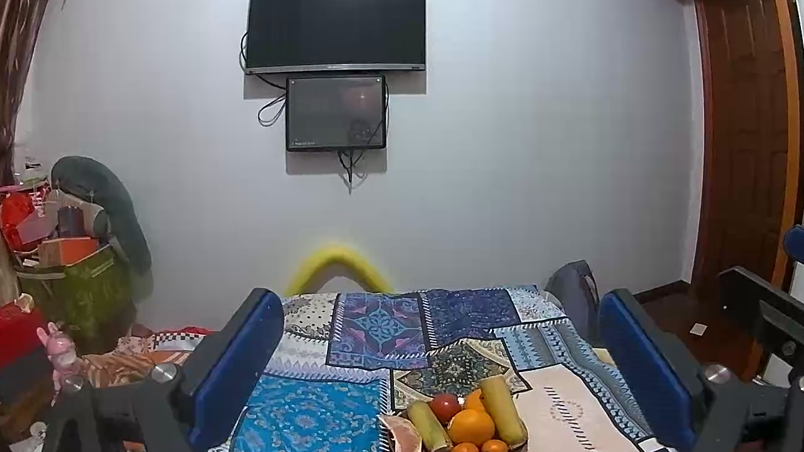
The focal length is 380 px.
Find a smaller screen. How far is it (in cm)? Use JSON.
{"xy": [336, 114], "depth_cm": 139.8}
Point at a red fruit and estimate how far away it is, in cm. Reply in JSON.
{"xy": [445, 407], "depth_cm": 49.1}
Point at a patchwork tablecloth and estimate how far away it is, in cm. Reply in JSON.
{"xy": [317, 428], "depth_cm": 45.3}
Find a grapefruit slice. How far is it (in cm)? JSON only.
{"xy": [401, 438], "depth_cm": 41.6}
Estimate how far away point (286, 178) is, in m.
1.451
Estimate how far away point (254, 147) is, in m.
1.402
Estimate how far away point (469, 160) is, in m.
1.633
